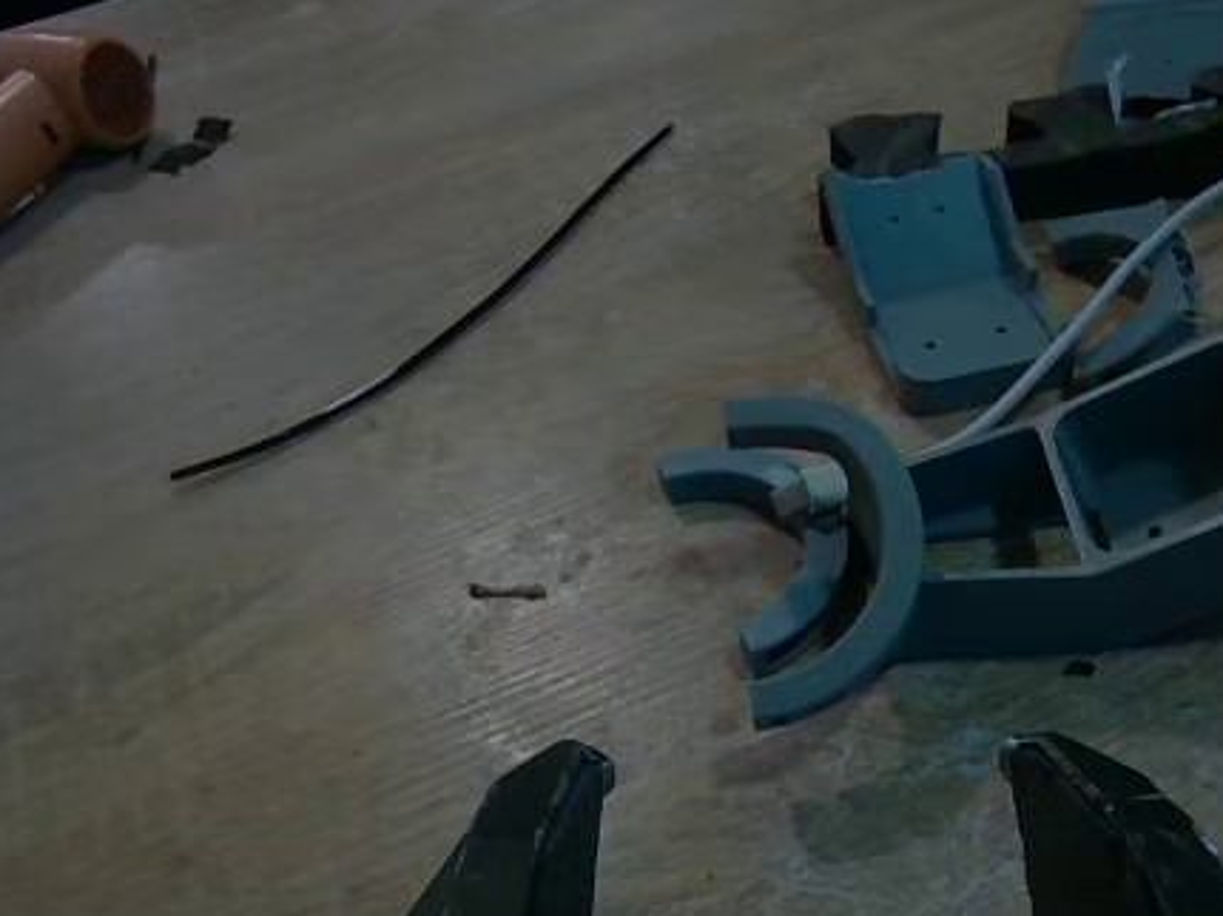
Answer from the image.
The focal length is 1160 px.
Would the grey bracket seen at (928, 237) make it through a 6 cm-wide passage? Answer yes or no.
Yes
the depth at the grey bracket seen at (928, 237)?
Approx. 28.7 cm
